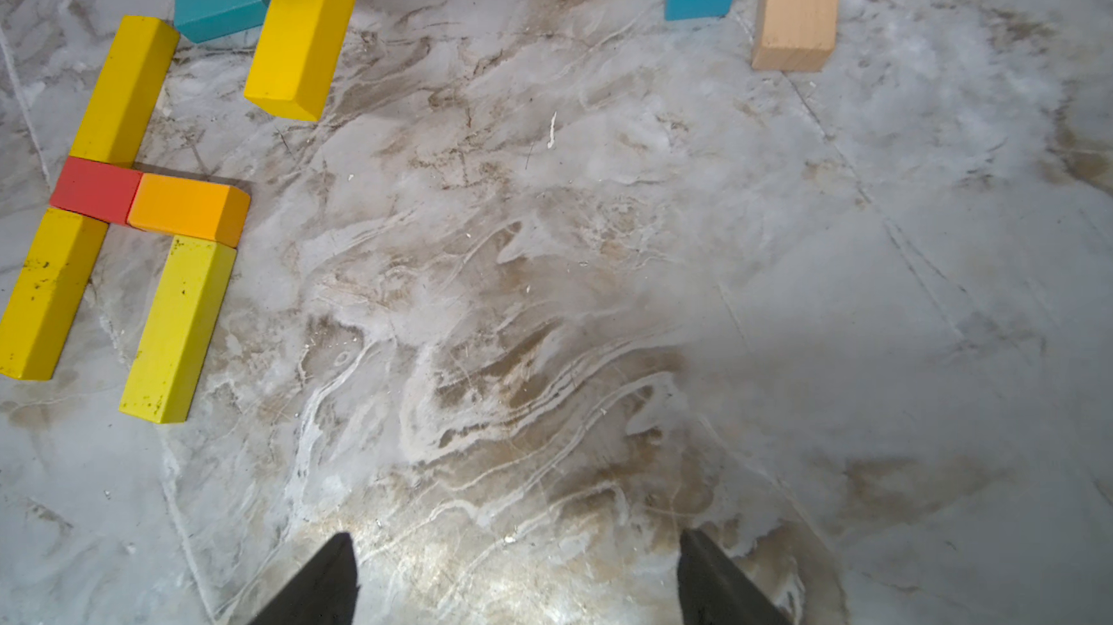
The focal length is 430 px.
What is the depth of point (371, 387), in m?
0.210
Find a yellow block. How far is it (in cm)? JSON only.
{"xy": [27, 346], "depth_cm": 23.6}
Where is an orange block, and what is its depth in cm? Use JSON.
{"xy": [176, 207], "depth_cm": 23.3}
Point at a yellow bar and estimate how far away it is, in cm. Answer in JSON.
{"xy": [167, 364], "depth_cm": 21.7}
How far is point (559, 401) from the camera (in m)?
0.192
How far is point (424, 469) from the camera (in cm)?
19.8
